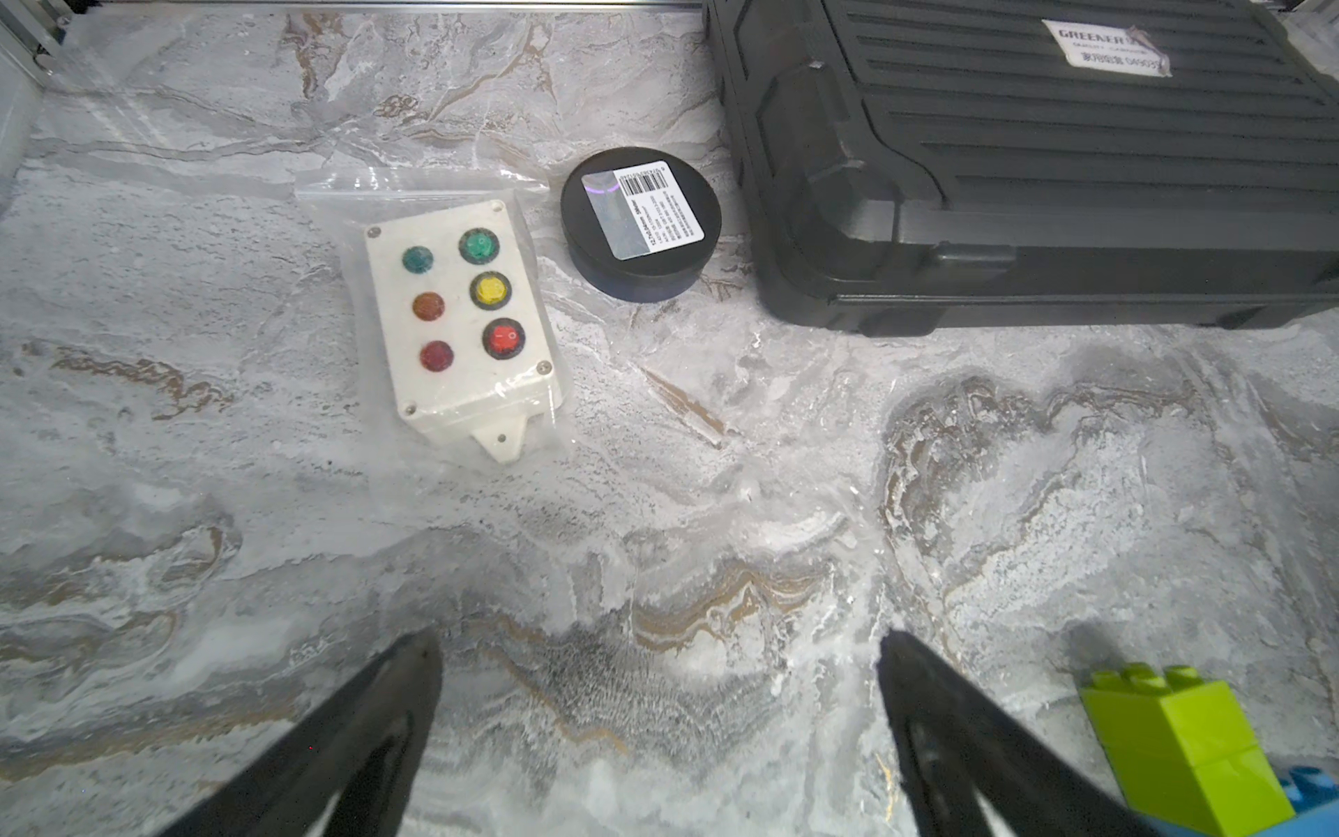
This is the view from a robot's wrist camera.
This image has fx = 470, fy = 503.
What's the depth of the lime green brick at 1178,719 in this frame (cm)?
16.3 cm
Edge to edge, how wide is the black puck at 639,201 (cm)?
7.9 cm
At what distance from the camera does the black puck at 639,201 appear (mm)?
242 mm
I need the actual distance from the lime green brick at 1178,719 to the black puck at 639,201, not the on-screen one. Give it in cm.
28.7 cm
